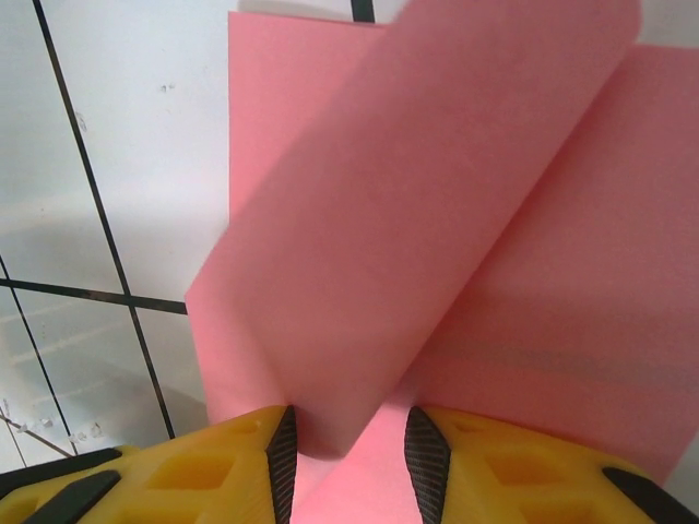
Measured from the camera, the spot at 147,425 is 6.5 inches away.
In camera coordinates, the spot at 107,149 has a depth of 4.7 inches.
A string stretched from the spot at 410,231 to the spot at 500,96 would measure 1.0 inches.
